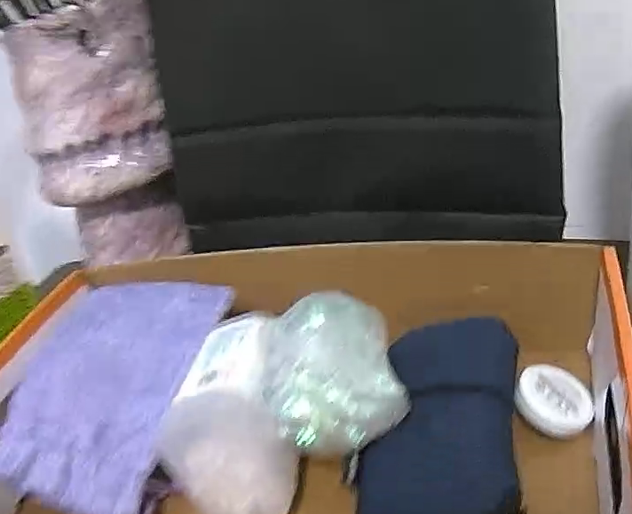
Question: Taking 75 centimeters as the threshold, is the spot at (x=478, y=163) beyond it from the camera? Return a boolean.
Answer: False

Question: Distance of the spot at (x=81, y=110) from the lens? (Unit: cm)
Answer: 44.0 centimeters.

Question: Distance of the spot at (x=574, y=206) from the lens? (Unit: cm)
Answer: 48.1 centimeters.

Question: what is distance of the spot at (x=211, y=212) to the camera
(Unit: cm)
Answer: 45.4 centimeters.

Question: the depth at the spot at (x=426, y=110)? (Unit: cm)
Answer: 37.5 centimeters.

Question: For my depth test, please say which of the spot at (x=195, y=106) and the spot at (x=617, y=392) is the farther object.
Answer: The spot at (x=195, y=106).

